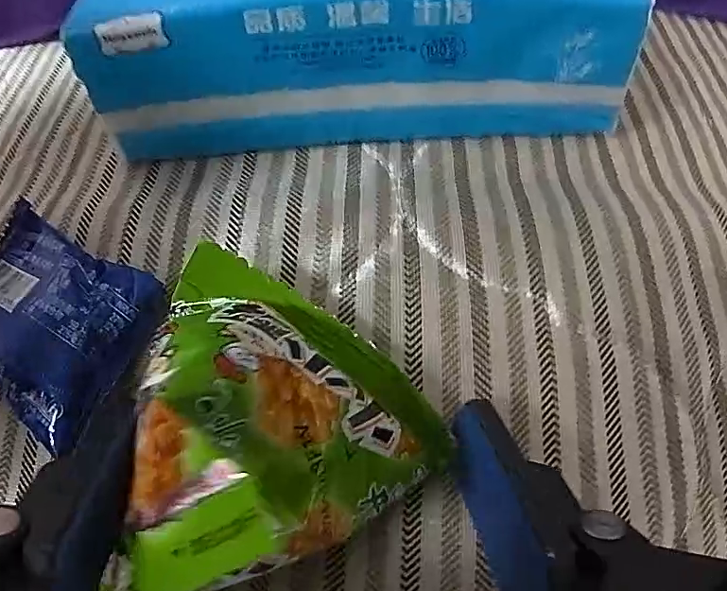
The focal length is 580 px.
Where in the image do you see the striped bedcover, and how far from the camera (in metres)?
(715, 373), 0.130 metres

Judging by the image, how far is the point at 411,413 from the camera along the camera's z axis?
0.118 meters

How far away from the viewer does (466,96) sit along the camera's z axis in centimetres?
15.4

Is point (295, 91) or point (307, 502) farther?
point (295, 91)

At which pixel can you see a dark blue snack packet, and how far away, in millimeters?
(53,326), 127 millimeters

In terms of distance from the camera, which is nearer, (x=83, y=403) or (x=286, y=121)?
(x=83, y=403)

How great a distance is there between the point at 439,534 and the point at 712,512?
68 mm

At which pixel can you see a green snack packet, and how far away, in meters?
(270, 440), 0.093 meters

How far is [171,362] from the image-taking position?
0.317 feet

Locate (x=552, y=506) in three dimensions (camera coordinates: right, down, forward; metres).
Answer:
(0.030, 0.033, 0.085)

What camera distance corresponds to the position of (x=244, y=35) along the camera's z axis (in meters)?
0.131

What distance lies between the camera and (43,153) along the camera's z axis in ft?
0.593

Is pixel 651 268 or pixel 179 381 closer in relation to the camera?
pixel 179 381

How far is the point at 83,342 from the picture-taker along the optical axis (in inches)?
5.04

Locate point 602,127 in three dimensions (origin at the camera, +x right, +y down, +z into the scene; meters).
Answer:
(0.075, -0.050, 0.164)

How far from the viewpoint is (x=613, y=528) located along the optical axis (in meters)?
0.078

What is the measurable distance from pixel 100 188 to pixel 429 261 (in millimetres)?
105

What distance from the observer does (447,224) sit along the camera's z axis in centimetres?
15.5

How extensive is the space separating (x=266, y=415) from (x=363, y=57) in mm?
94

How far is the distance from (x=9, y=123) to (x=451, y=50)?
6.72 inches
